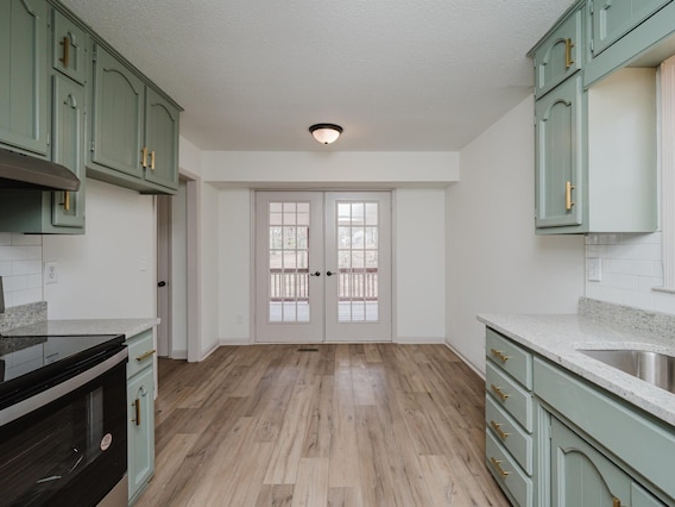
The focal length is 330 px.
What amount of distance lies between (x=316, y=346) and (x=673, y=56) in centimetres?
392

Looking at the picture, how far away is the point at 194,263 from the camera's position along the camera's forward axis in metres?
3.70

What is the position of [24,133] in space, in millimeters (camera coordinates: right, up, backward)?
(-1287, 490, -1332)

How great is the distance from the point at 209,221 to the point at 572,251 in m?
3.62

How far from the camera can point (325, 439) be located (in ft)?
7.42

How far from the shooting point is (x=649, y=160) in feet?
5.30

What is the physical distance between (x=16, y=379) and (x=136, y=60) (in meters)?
1.85

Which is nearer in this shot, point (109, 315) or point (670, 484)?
point (670, 484)

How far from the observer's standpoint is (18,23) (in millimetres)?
1313

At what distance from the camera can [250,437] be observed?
2286 mm

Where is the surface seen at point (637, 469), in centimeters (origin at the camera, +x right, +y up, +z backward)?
(83, -59, -94)

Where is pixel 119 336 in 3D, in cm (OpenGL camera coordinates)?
(-99, -38, -149)

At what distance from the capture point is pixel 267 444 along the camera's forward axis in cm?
221

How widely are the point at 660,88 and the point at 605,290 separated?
1.00 m

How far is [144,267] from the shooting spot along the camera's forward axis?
275 cm

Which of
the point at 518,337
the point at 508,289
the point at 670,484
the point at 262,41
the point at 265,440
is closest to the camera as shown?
the point at 670,484

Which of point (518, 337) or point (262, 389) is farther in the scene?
point (262, 389)

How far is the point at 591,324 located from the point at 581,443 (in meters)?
0.80

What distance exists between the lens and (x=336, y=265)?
14.8 feet

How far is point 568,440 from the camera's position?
1265 millimetres

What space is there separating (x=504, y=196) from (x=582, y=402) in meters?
2.08

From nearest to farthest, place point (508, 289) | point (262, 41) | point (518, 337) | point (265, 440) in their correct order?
point (518, 337) → point (262, 41) → point (265, 440) → point (508, 289)

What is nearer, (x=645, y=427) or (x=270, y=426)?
(x=645, y=427)
